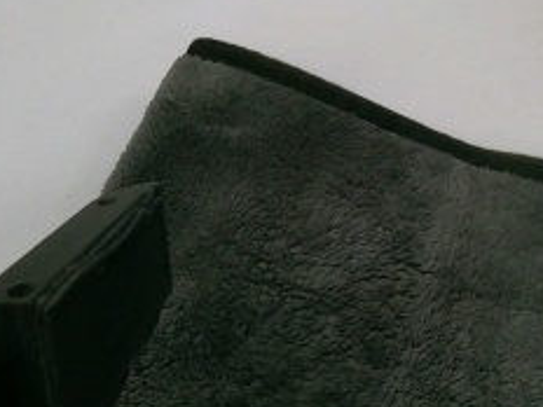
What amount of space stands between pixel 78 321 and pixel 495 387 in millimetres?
94

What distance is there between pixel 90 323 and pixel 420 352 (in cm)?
8.1

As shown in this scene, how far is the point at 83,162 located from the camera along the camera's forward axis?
0.634 feet

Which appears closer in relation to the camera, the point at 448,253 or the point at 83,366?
the point at 83,366

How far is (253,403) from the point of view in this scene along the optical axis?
0.11 metres

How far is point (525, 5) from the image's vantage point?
0.24 m

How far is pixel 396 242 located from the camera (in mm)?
151

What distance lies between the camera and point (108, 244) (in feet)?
0.25

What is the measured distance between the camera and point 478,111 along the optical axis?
204mm

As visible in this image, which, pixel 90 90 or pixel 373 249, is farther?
pixel 90 90

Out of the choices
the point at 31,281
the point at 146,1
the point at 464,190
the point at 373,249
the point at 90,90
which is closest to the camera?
the point at 31,281

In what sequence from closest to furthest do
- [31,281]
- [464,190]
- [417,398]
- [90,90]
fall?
[31,281] < [417,398] < [464,190] < [90,90]

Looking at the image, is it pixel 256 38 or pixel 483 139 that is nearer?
pixel 483 139

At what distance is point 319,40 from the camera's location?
0.23 metres

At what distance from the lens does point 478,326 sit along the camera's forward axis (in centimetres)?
13.0

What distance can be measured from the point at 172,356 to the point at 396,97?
5.57 inches

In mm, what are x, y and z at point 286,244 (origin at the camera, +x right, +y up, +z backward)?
(5, -11, -141)

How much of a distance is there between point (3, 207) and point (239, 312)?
4.10 inches

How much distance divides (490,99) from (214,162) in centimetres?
12.4

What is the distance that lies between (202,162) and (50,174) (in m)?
0.06

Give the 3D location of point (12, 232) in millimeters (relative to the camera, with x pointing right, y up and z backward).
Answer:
(-83, -9, -178)

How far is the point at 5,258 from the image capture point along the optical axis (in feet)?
0.57

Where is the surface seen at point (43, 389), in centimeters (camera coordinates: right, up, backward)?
(-2.6, -2.1, -6.3)
